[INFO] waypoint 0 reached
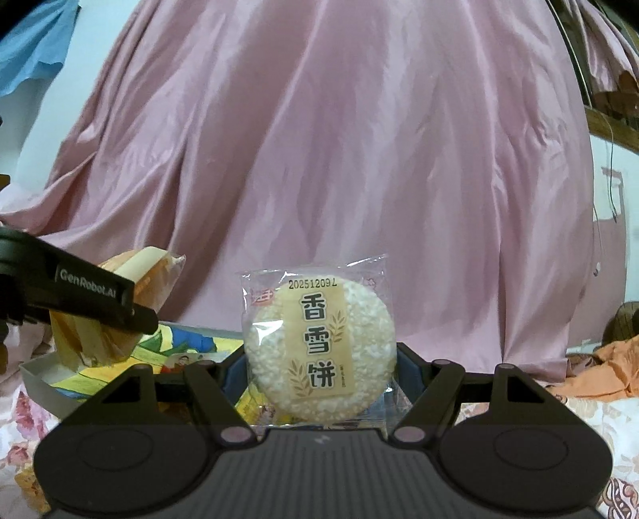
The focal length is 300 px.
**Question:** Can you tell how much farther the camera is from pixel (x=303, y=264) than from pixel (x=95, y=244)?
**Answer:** 5.4 inches

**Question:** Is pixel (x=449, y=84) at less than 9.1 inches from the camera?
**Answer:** no

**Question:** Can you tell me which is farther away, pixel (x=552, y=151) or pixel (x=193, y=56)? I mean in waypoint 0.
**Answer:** pixel (x=193, y=56)

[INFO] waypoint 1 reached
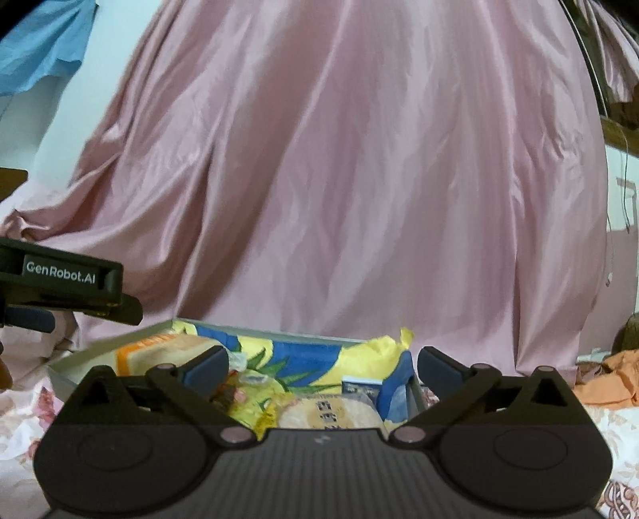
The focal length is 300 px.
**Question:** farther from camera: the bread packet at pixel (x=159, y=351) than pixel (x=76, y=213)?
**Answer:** no

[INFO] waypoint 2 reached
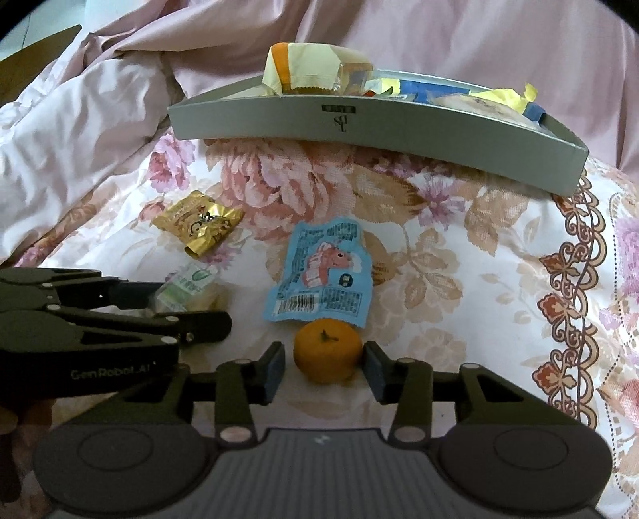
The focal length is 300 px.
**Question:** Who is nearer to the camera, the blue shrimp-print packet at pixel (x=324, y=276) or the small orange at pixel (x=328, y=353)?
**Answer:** the small orange

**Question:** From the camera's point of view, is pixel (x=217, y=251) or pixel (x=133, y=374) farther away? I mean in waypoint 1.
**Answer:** pixel (x=217, y=251)

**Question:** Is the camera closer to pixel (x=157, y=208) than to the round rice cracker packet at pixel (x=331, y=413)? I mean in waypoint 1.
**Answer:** no

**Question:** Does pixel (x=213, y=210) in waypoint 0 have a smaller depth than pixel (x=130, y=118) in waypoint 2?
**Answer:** no

